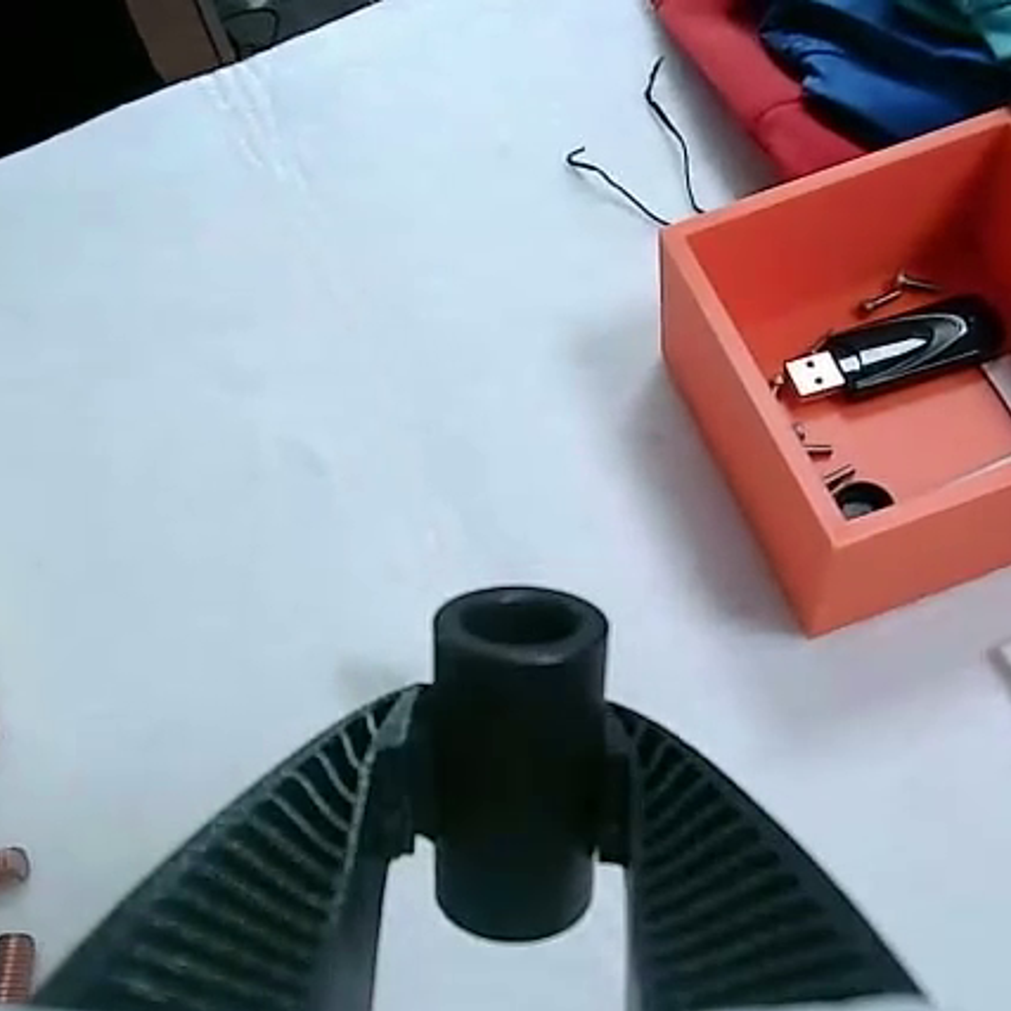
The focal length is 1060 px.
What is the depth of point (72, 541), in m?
0.31
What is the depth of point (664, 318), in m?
0.30
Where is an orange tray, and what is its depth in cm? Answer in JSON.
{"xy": [1002, 498], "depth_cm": 23.5}
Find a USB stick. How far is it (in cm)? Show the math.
Pixel: (896, 353)
Endpoints: (784, 383), (998, 321)
Apparent size = √((998 - 784)² + (383 - 321)²) = 223 px
True size ≈ 6.0 cm
Distance = focal length × true size / apparent size = 1060 × 6.0 / 223 = 28.5 cm
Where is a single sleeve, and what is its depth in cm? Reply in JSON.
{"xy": [522, 675], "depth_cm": 12.1}
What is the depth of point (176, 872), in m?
0.10
